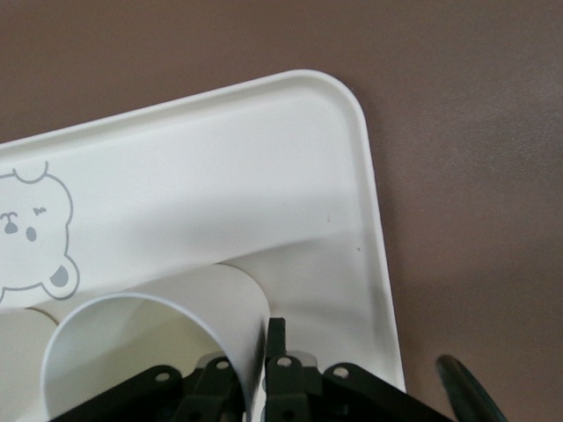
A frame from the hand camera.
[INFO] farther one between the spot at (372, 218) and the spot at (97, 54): the spot at (97, 54)
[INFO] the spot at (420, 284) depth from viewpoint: 17.4cm
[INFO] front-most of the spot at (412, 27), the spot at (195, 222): the spot at (412, 27)
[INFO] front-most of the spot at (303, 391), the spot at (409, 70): the spot at (303, 391)
